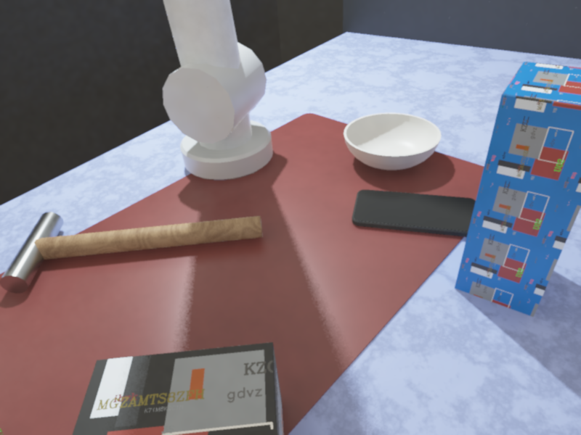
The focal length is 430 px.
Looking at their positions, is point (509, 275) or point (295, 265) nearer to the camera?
point (509, 275)

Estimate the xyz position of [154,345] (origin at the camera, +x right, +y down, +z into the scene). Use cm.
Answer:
(-12.4, 11.7, 38.9)

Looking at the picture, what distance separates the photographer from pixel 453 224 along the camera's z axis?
0.48 m

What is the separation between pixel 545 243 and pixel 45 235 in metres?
0.51

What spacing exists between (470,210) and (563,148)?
0.21 meters

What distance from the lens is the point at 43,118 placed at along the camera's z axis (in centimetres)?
84.8

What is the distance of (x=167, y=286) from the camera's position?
447mm

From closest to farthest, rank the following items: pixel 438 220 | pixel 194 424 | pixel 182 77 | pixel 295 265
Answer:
1. pixel 194 424
2. pixel 295 265
3. pixel 438 220
4. pixel 182 77

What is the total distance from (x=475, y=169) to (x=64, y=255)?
530mm

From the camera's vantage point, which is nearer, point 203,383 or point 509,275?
point 203,383

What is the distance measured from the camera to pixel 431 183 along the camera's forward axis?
1.857ft

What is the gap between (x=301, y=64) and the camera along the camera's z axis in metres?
0.98

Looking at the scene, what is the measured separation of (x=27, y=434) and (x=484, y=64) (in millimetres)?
981

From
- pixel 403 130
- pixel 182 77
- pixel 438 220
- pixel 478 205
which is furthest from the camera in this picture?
pixel 403 130

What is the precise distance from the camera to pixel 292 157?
64.4 centimetres

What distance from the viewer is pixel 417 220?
1.616 ft

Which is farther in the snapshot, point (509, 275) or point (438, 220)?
point (438, 220)

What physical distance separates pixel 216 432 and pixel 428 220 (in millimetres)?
340

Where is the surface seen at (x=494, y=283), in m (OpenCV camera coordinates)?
(0.187, 0.061, 0.391)

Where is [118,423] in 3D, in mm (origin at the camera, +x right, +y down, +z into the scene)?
(-103, 123, 255)

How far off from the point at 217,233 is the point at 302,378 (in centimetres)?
19.6

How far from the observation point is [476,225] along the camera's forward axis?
1.208 feet

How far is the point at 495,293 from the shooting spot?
39.6 centimetres
